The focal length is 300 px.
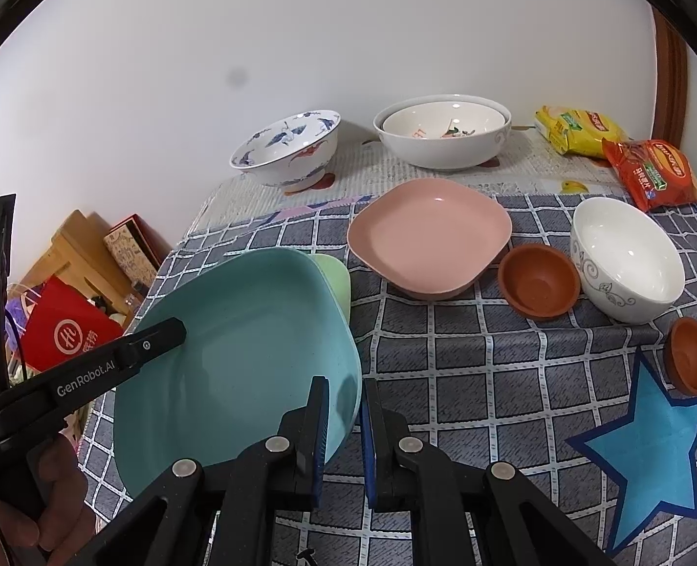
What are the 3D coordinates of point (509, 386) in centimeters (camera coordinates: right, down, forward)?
(11.8, 7.3, 18.8)

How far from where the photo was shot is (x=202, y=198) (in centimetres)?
61.8

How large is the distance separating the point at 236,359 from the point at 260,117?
19.04 inches

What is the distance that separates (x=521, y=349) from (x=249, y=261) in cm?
19.9

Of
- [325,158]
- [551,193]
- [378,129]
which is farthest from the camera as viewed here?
[325,158]

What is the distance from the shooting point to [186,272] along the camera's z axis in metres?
0.39

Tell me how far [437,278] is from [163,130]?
2.008ft

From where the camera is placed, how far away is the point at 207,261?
1.267 feet

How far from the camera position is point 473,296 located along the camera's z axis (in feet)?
0.81

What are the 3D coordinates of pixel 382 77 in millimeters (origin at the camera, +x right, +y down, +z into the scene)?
(58, -346, 417)

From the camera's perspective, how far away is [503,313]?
9.11 inches

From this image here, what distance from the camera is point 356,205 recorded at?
352mm

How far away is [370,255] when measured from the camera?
29.8 centimetres

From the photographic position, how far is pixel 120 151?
1.677 feet

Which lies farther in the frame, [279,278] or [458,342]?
[458,342]

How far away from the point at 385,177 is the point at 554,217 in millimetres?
229

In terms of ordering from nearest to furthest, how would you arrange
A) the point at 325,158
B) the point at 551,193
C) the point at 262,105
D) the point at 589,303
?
the point at 589,303 → the point at 551,193 → the point at 325,158 → the point at 262,105

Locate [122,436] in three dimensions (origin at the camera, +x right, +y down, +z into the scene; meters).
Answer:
(-0.127, 0.082, 0.117)

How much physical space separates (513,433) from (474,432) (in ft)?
0.10

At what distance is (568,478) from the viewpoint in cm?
13.0

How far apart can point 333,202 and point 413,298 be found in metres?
0.18

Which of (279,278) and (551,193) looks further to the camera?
(551,193)

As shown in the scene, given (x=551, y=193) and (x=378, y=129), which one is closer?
(x=551, y=193)
